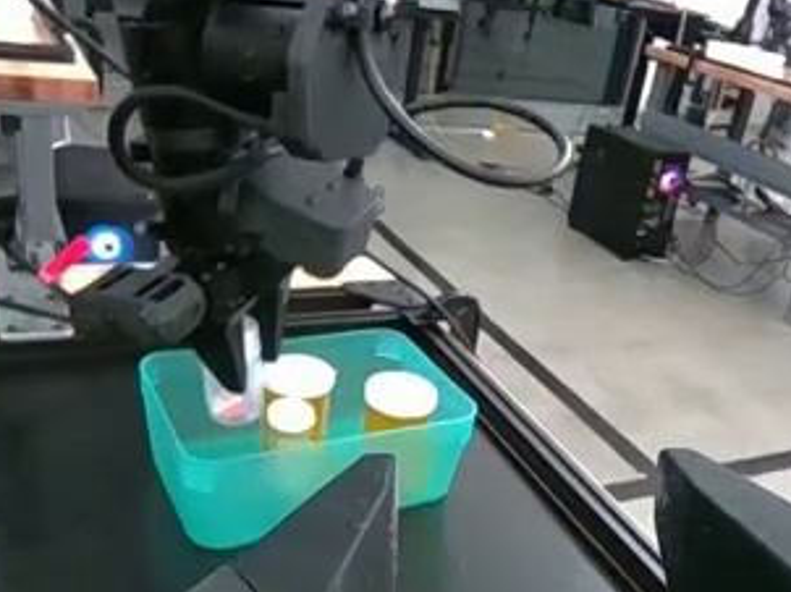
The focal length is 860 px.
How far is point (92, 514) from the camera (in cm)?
48.6
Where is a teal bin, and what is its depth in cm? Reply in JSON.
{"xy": [239, 485], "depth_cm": 45.8}
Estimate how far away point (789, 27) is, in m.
3.45
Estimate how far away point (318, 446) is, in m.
0.47
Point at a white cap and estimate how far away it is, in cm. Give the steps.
Pixel: (402, 394)
Opposite edges: (365, 395), (436, 395)
Size in pixels = 436 - 365 = 71 px
Actual size ≈ 4.4 cm
Distance = focal length * actual size / size in pixels = 860 * 4.4 / 71 = 53.3 cm
